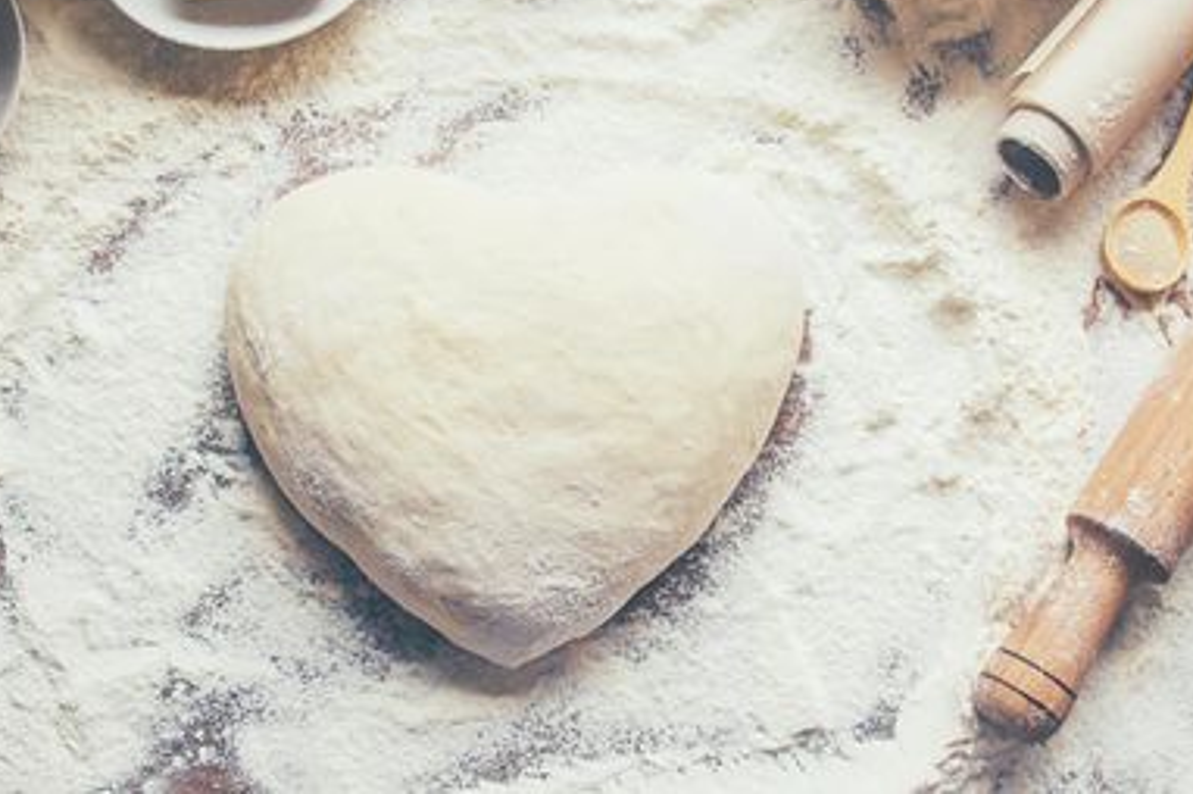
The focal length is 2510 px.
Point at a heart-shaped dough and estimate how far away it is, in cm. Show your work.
Location: (510, 382)
Endpoints: (242, 395), (791, 370)
Size in the image = √((791 - 242)² + (395 - 370)²) = 550 px
Physical size ≈ 19.4 cm
Depth = focal length × physical size / size in the image = 2510 × 19.4 / 550 = 88.5 cm
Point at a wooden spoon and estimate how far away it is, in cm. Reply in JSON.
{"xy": [1166, 195], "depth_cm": 94.5}
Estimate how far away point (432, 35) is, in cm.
95.9
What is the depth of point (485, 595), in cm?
87.3
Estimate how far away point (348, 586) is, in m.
0.914
